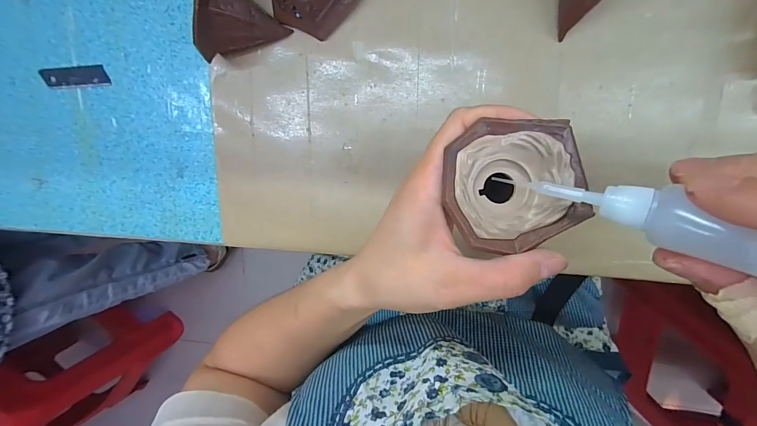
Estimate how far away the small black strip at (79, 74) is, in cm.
31.0
